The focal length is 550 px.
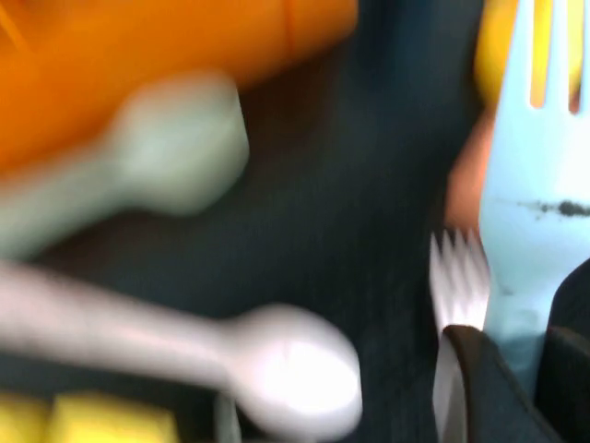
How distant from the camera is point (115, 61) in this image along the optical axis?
0.192 metres

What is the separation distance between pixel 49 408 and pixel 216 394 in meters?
0.062

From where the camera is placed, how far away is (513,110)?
0.110 meters

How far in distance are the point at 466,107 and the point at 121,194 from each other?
0.157 m

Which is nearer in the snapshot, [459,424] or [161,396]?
[459,424]

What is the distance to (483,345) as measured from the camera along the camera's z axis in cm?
10.1

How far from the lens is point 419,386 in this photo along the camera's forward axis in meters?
0.223

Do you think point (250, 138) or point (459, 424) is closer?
point (459, 424)

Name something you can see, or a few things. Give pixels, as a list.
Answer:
- light-blue fork (537, 176)

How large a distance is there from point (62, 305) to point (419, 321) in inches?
5.64

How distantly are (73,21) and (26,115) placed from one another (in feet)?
0.138

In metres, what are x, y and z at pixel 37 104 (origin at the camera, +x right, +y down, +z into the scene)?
(-0.087, -0.042, 0.191)

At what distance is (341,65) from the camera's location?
0.256m

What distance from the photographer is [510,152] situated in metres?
0.110

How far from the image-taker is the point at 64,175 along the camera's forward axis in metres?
0.218

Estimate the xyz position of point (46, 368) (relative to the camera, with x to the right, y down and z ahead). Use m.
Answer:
(-0.094, 0.054, 0.215)

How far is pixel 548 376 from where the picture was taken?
10.6 centimetres
